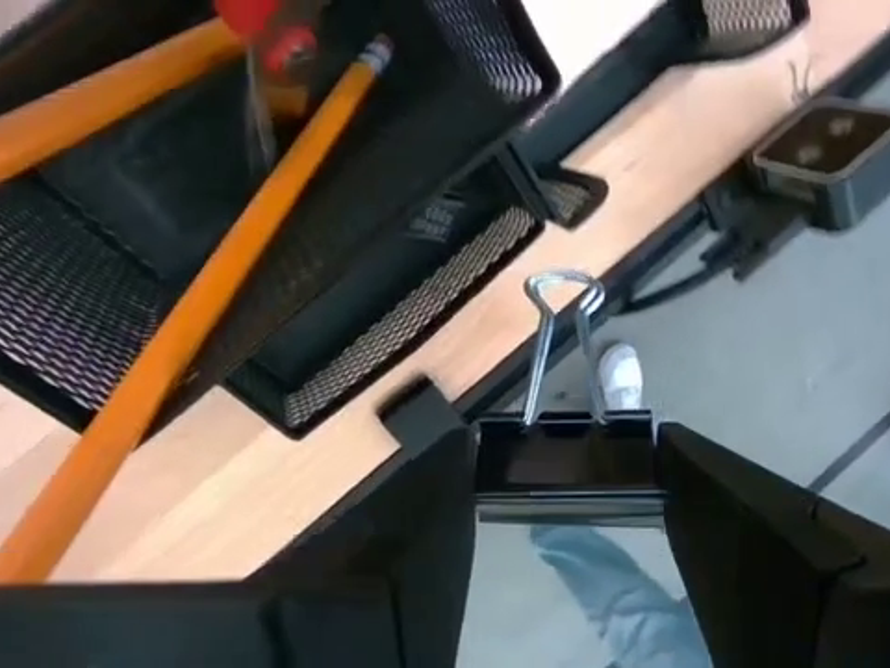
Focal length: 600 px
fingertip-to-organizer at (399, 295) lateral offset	Left 4.8 centimetres.
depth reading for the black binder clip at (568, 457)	10.0 centimetres.
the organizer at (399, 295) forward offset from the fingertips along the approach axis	10.7 centimetres.
